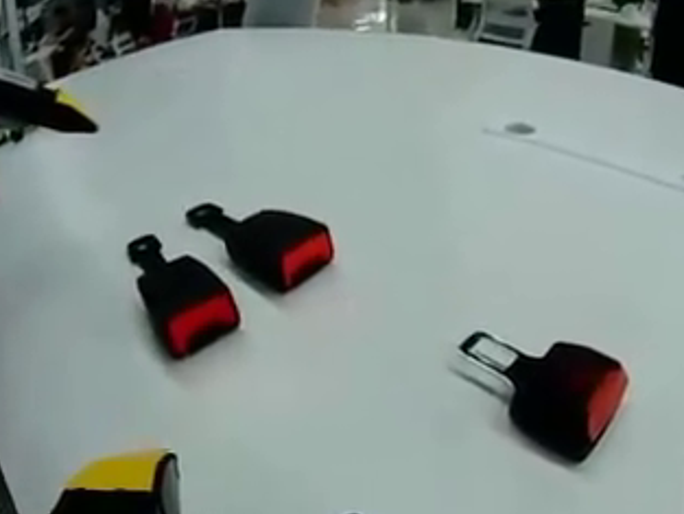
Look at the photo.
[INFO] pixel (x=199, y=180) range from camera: 49.7 centimeters
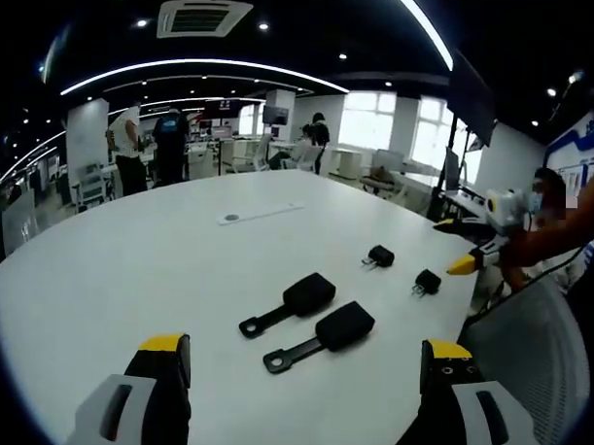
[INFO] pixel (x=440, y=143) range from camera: 367.1 centimeters
